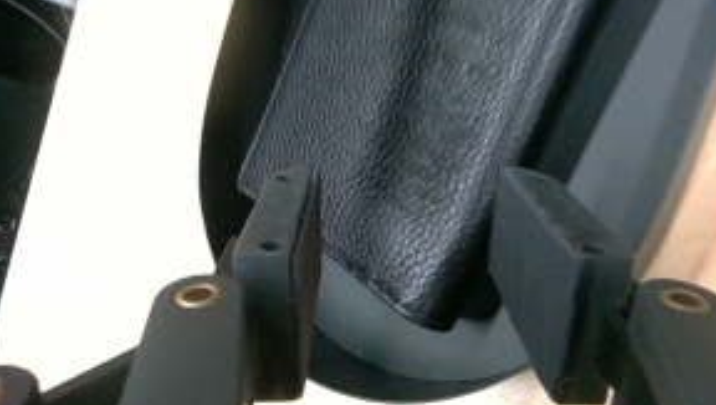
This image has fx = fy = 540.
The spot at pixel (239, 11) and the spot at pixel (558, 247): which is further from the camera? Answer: spot at pixel (239, 11)
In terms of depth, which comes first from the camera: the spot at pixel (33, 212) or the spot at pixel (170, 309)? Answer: spot at pixel (170, 309)
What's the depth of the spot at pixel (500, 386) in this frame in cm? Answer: 15.5
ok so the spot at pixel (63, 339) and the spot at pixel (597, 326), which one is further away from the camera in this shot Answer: spot at pixel (63, 339)
